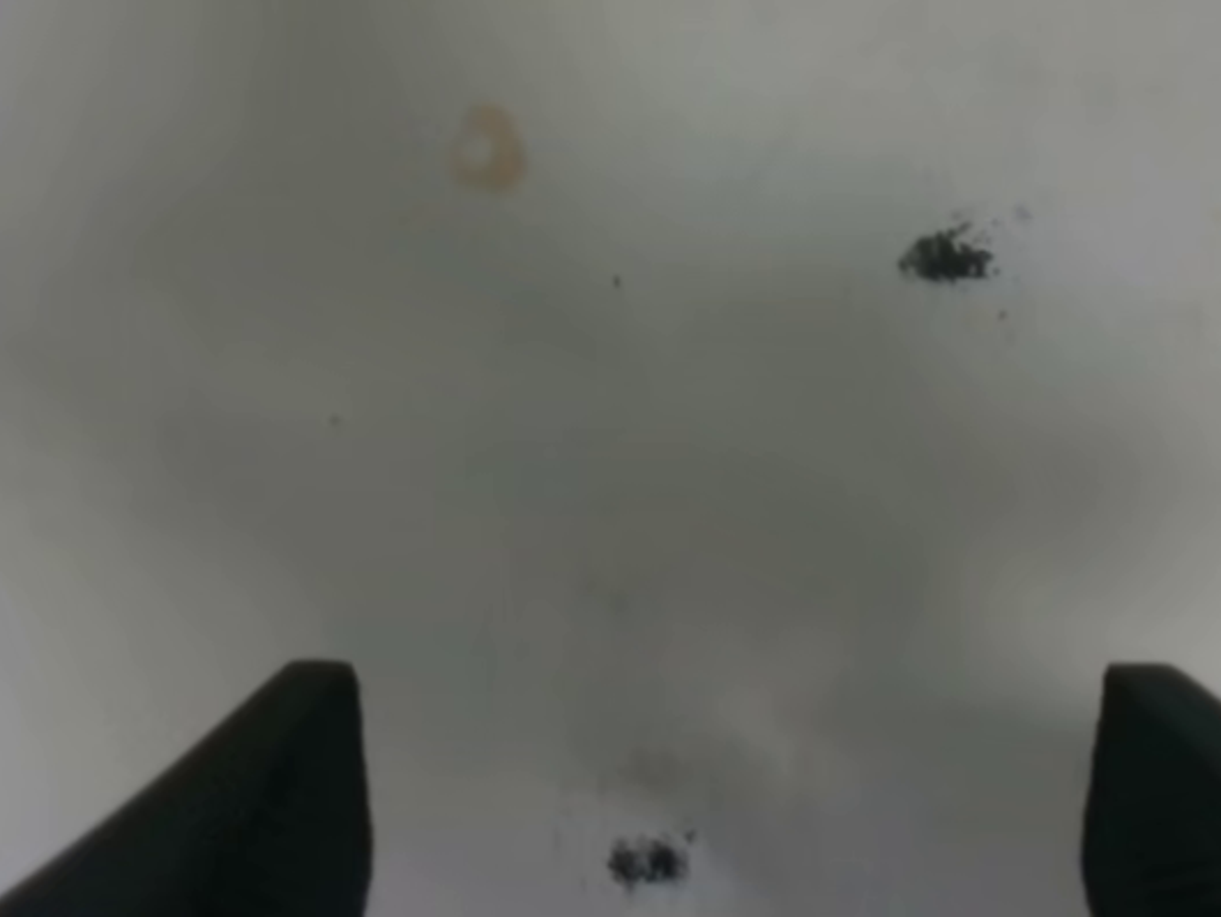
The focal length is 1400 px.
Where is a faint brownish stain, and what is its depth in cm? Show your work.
Location: (489, 148)
Edge pixels: (481, 187), (503, 110)
Apparent size = sqrt((503 - 481)^2 + (187 - 110)^2) = 80 px
Real size: about 1.1 cm
Depth = focal length * real size / apparent size = 1400 * 1.1 / 80 = 19.3 cm
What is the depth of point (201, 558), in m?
0.200
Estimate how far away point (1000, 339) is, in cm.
17.5
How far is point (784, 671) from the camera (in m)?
0.182
